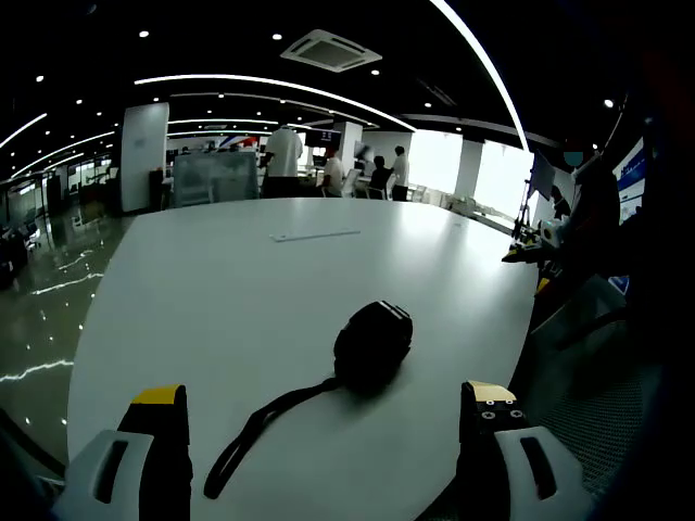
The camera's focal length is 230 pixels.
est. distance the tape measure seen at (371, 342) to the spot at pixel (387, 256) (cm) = 39.1
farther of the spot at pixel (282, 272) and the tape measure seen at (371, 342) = spot at pixel (282, 272)
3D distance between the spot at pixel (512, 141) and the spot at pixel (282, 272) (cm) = 614.6
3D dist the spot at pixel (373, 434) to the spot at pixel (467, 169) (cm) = 615.1
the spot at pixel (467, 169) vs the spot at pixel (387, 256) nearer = spot at pixel (387, 256)
